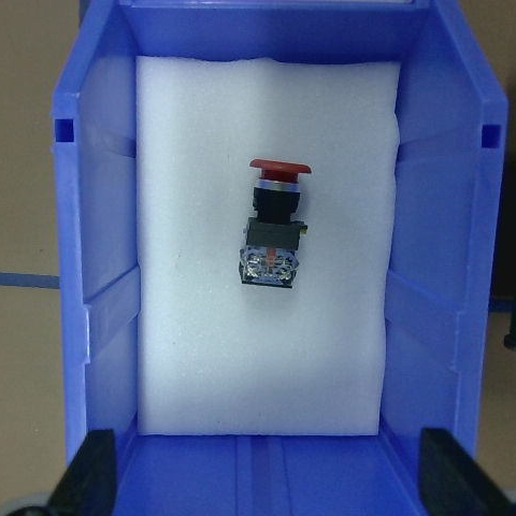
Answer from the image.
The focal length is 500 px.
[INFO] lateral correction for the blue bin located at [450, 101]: Right
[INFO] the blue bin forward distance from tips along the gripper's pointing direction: 10.4 centimeters
